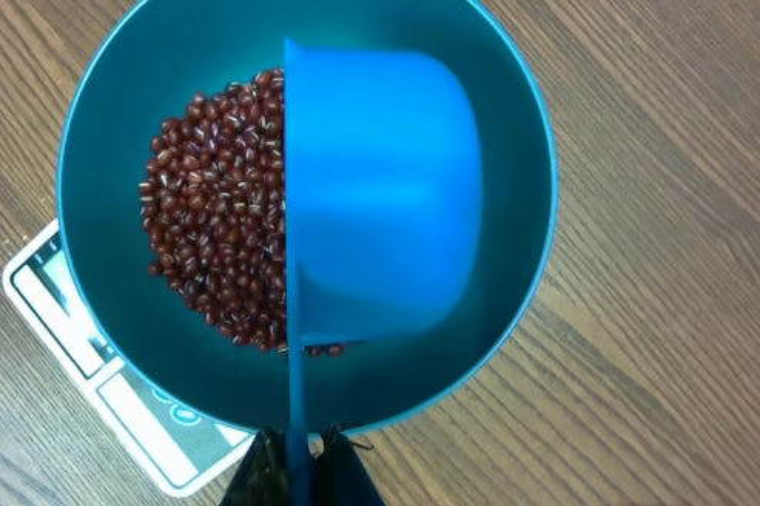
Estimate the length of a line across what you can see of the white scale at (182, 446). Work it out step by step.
Actual span ≈ 15.3 cm
Edge pixels: (17, 255), (216, 474)
Apparent span = √((216 − 17)² + (474 − 255)²) = 296 px
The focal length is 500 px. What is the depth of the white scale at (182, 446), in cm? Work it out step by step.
Depth = focal length × actual span / apparent span = 500 × 15.3 / 296 = 25.8 cm
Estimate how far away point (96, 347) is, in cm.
25.6
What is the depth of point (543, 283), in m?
0.266
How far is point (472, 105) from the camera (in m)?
0.189
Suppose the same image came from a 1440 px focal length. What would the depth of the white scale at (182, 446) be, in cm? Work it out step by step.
Depth = focal length × actual span / apparent span = 1440 × 15.3 / 296 = 74.4 cm
